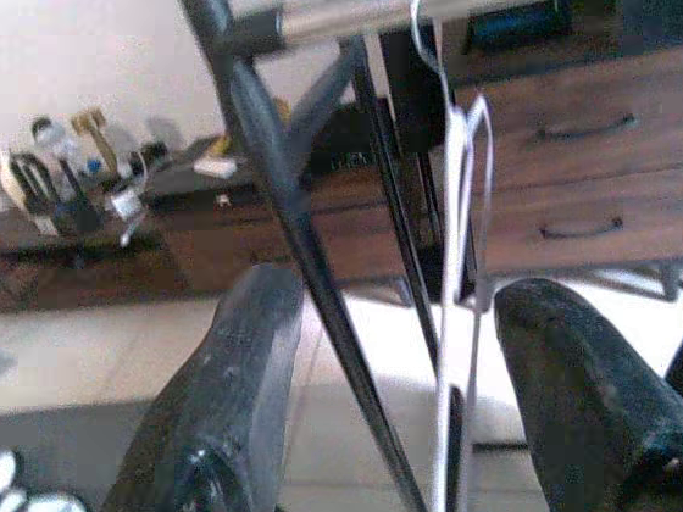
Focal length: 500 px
Euclidean distance the point at (606,128) to the point at (555,215) (inches): 7.0
the point at (631,354) camera range (inches): 2.8
distance camera to the point at (339,22) (inches): 9.2
farther from lens, the point at (606,128) or the point at (227,315): point at (606,128)
camera range to the point at (0,160) (inches): 48.8
the point at (555,215) depth value (inches): 33.5
